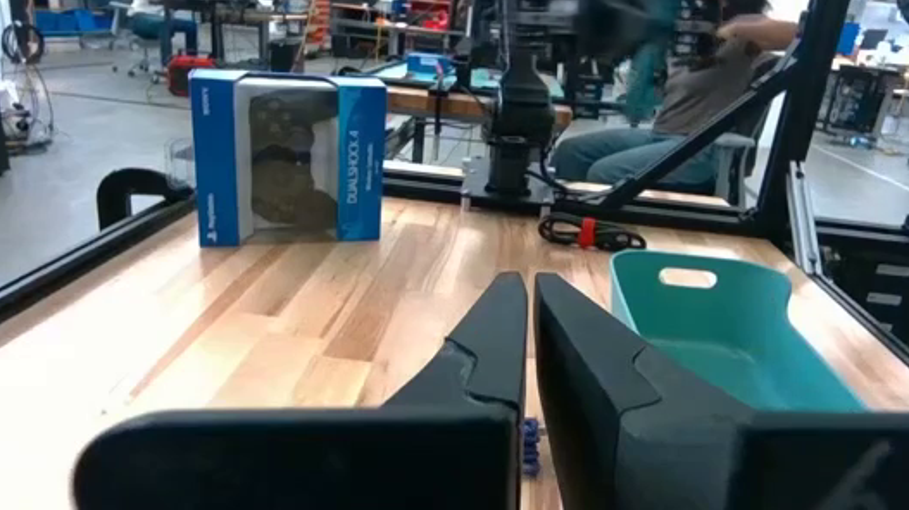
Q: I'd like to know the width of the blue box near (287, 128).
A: about 17.5 centimetres
